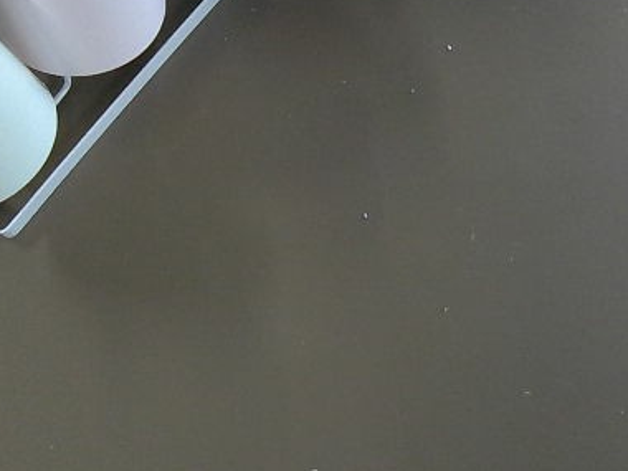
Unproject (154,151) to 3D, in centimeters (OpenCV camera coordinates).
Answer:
(-8.7, -4.6, 42.2)

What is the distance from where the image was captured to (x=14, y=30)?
1.028 ft

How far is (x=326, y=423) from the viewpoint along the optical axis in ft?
1.311

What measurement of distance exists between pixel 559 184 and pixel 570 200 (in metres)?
0.011

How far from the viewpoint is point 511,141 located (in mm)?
428

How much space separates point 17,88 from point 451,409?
0.848 ft

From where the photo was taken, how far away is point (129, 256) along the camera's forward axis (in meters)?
0.412

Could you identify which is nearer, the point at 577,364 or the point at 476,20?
the point at 577,364

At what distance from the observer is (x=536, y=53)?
437 millimetres

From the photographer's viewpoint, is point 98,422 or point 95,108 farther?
point 95,108

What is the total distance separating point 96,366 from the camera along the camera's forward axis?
40.2cm

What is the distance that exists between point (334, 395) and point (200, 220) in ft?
0.381

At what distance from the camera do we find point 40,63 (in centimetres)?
32.6

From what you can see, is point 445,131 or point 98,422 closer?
point 98,422

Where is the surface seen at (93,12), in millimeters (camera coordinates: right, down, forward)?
(-88, -89, 305)

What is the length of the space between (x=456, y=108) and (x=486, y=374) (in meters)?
0.147

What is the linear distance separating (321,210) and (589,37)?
0.189m

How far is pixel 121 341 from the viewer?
15.90 inches

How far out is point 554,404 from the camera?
15.89 inches

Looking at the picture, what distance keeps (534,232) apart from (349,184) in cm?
10.5

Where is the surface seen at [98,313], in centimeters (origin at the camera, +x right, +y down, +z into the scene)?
(-11.1, 4.0, 40.6)
